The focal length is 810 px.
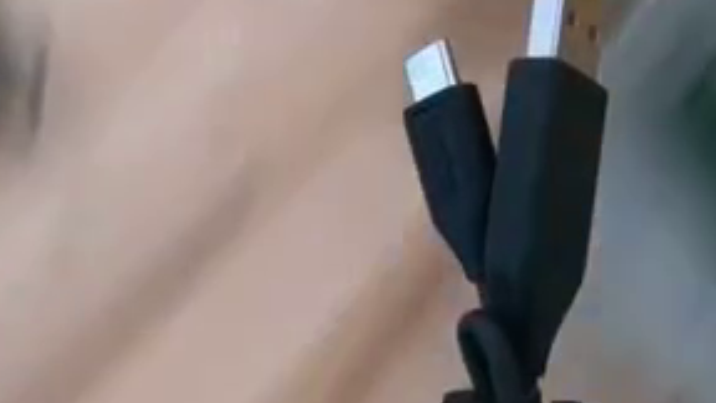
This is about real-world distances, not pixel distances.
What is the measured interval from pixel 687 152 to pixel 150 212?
0.176 meters

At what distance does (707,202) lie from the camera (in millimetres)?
242

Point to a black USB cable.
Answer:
[503,182]

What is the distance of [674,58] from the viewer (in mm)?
255

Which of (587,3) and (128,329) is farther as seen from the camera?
(128,329)

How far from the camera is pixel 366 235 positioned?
0.264 m

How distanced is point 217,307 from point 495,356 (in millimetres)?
176

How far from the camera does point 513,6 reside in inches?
11.31

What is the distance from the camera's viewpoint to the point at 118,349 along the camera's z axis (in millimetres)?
260

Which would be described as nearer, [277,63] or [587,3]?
[587,3]

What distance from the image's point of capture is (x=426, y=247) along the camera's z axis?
259 millimetres

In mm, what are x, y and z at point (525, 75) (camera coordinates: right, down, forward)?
(23, -17, 111)

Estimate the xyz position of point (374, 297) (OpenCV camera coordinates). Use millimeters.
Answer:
(6, 31, 255)

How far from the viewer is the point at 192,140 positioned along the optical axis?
288 mm

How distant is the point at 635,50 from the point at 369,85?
0.090 metres

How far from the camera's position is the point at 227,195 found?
0.278 m

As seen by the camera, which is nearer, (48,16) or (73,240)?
(73,240)

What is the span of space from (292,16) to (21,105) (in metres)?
0.101
